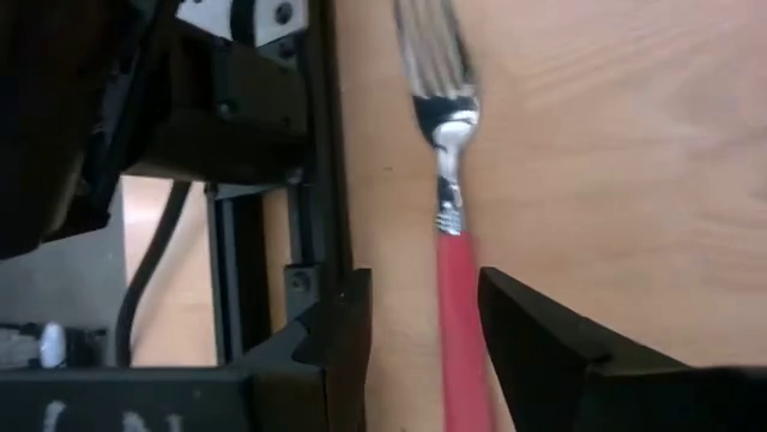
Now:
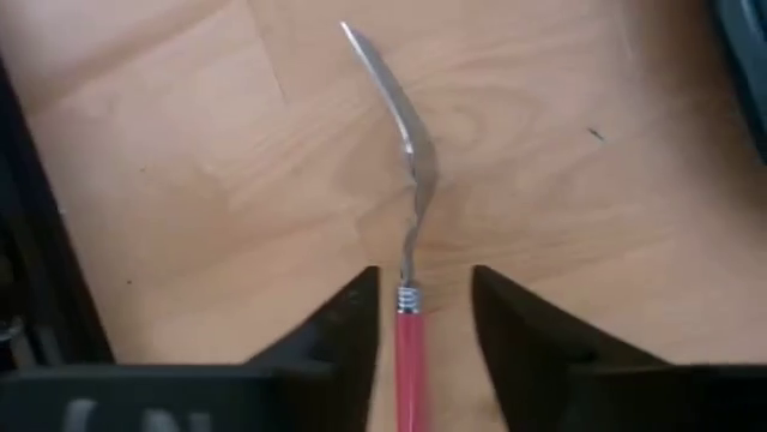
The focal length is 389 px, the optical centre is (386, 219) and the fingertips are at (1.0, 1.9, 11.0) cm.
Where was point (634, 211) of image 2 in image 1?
out of view
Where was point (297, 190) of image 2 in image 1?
[619, 103]
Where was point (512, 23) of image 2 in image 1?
out of view
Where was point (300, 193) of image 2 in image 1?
[620, 108]
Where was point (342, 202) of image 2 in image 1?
[676, 128]
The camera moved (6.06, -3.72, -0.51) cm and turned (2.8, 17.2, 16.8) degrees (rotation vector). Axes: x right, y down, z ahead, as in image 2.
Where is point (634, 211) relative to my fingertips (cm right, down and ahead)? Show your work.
In image 1: out of view, so can't triangulate
Depth by eye ≈ 13.6 cm
Right of the camera = (x - centre x) * depth / focal length = (634 - 386) * 13.6 / 389 = 8.7 cm
Down from the camera = (y - centre y) * depth / focal length = (211 - 219) * 13.6 / 389 = -0.3 cm
From the fingertips = (right, down, depth) - fingertips = (8.7, -0.3, 13.6) - (1.0, 1.9, 11.0) = (7.7, -2.2, 2.6) cm
Is that point where the fingertips would close? no
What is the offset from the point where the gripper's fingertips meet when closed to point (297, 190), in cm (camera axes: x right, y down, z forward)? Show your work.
In image 1: (619, 103)
Lens distortion: small
With the camera's turn undone = (619, 103) rotated by (-2.8, -17.2, -16.8) degrees = (446, 95)
Disparity in x = 446 - 297 = 149 px
Pixels from centre = 446 - 386 = 60 px
Depth = (focal length * move right - pixels from centre * move ahead) / disparity = (389 * 6.06 - 60 * (-0.51)) / 149 = (2357.34 - (-30.6)) / 149 = 2387.94 / 149 = 16.0 cm
Right of the camera = (x - centre x) * depth / focal length = (297 - 386) * 16.0 / 389 = -3.7 cm
Down from the camera = (y - centre y) * depth / focal length = (190 - 219) * 16.0 / 389 = -1.2 cm
From the fingertips = (right, down, depth) - fingertips = (-3.7, -1.2, 16.0) - (1.0, 1.9, 11.0) = (-4.7, -3.1, 5.0) cm
Is that point where the fingertips would close? no
